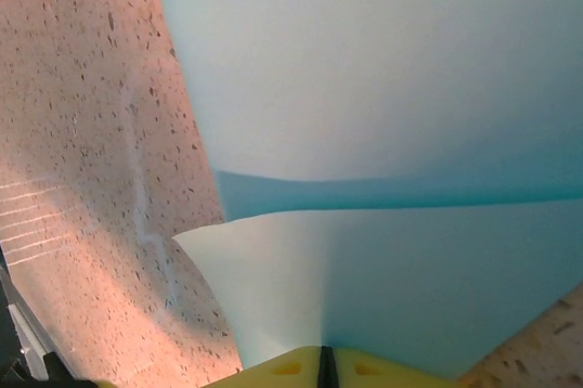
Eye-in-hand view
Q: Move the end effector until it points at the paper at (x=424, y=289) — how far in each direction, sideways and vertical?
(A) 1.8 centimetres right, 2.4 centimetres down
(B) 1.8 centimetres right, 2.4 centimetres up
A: B
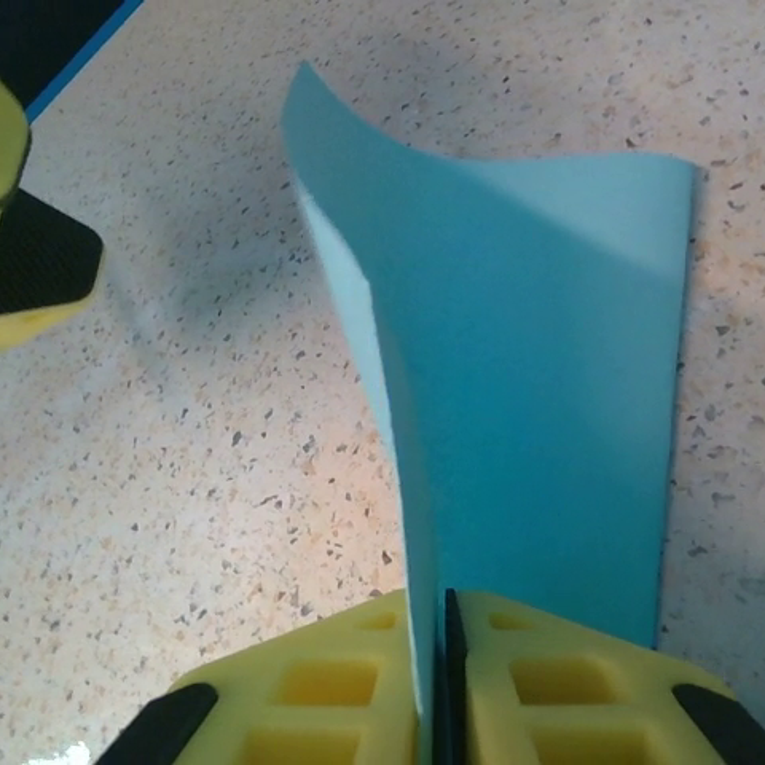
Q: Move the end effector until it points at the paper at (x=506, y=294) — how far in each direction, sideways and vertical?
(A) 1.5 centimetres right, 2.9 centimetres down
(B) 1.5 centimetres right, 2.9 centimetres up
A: B
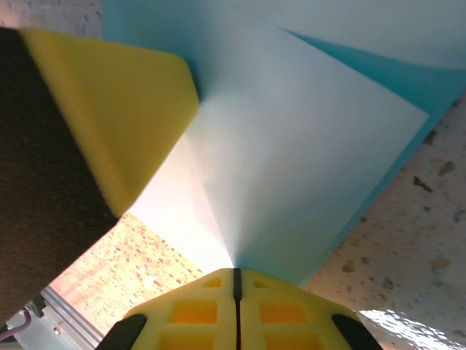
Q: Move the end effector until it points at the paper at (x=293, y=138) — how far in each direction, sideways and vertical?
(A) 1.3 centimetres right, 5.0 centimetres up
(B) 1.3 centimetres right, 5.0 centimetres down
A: A
